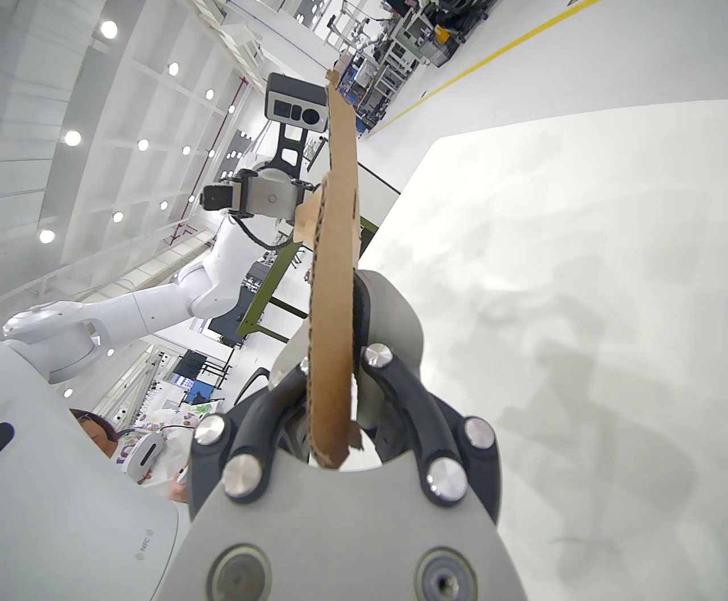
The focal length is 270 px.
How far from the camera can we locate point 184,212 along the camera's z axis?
6.61 metres

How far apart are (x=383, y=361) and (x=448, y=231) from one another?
37.4 centimetres

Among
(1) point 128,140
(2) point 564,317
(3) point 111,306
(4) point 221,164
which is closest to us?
(2) point 564,317

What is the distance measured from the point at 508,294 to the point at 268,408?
26.5 centimetres

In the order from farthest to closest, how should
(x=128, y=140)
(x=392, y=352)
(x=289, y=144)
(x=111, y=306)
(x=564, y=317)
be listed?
(x=128, y=140) > (x=111, y=306) > (x=289, y=144) > (x=564, y=317) > (x=392, y=352)

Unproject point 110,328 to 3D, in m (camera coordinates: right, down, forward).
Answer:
(-0.451, 0.076, 0.481)

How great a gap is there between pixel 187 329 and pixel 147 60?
4.70 m

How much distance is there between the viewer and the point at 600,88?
99.8 centimetres

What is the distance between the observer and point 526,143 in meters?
0.34

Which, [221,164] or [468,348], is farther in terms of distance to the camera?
[221,164]

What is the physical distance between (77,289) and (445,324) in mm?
7117

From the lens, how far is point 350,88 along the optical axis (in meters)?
4.15

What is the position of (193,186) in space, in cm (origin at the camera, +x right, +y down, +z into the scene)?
(-399.1, -247.5, 657.6)

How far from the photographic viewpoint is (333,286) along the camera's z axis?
87mm

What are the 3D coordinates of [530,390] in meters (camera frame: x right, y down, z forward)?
(0.139, 0.081, 0.208)

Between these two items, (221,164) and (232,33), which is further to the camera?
(221,164)

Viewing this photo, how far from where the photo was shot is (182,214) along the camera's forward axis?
21.697 feet

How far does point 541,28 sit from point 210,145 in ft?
22.49

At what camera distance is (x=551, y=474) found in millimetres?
168

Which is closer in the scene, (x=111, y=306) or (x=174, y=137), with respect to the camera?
(x=111, y=306)

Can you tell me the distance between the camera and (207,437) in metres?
0.07

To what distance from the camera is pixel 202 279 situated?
1.751 ft

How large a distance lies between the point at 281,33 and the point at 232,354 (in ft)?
18.50
